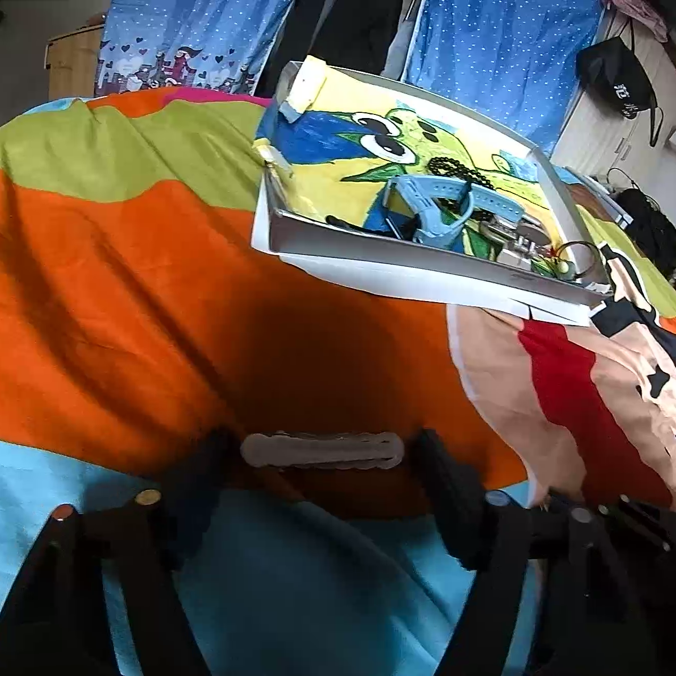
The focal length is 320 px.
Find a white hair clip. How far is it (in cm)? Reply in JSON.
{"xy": [321, 450], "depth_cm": 10.7}
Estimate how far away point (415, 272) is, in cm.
19.6
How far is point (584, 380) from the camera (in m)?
0.23
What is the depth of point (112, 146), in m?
0.20
